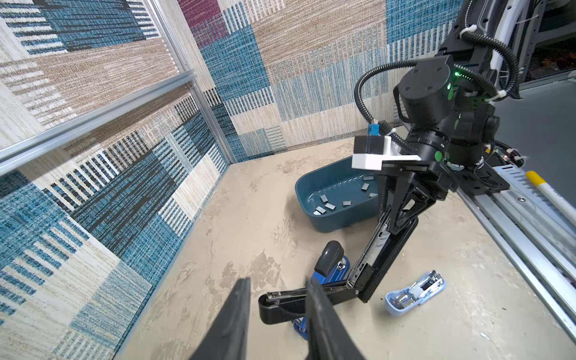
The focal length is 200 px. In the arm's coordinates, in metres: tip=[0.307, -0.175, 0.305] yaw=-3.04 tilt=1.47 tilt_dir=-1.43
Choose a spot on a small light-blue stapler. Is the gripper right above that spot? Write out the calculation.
Small light-blue stapler: at (414, 291)
Spot straight below the gripper: below the picture
Error right in the picture ~ 0.121 m
Error up in the picture ~ 0.116 m
Picture right, in the arm's axes = (cos(yaw), sin(yaw)) = (cos(-3.04), sin(-3.04)) = (-0.995, -0.101)
Picture up, in the arm's axes = (-sin(yaw), cos(yaw)) = (0.101, -0.995)
Move = error right * picture right + error up * picture up = 0.121 * (-0.995, -0.101) + 0.116 * (0.101, -0.995) = (-0.109, -0.128) m
Target = tip + move = (0.307, -0.175) + (-0.109, -0.128) = (0.198, -0.303) m
Length of the move = sqrt((-0.109)**2 + (-0.128)**2) = 0.168 m
Lined up (within 0.02 m)? 0.168 >= 0.02, so no
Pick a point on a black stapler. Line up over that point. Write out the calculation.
Black stapler: at (374, 249)
Spot straight below the gripper: below the picture
Error right in the picture ~ 0.081 m
Error up in the picture ~ 0.145 m
Picture right, in the arm's axes = (cos(yaw), sin(yaw)) = (cos(-3.04), sin(-3.04)) = (-0.995, -0.101)
Picture up, in the arm's axes = (-sin(yaw), cos(yaw)) = (0.101, -0.995)
Move = error right * picture right + error up * picture up = 0.081 * (-0.995, -0.101) + 0.145 * (0.101, -0.995) = (-0.066, -0.152) m
Target = tip + move = (0.307, -0.175) + (-0.066, -0.152) = (0.241, -0.327) m
Length of the move = sqrt((-0.066)**2 + (-0.152)**2) = 0.166 m
Lined up to begin with (within 0.02 m)? 0.166 >= 0.02, so no
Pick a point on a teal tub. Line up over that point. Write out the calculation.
Teal tub: at (339, 219)
Spot straight below the gripper: below the picture
Error right in the picture ~ 0.050 m
Error up in the picture ~ 0.265 m
Picture right, in the arm's axes = (cos(yaw), sin(yaw)) = (cos(-3.04), sin(-3.04)) = (-0.995, -0.101)
Picture up, in the arm's axes = (-sin(yaw), cos(yaw)) = (0.101, -0.995)
Move = error right * picture right + error up * picture up = 0.050 * (-0.995, -0.101) + 0.265 * (0.101, -0.995) = (-0.023, -0.269) m
Target = tip + move = (0.307, -0.175) + (-0.023, -0.269) = (0.284, -0.444) m
Length of the move = sqrt((-0.023)**2 + (-0.269)**2) = 0.270 m
Lined up to begin with (within 0.02 m)? 0.270 >= 0.02, so no
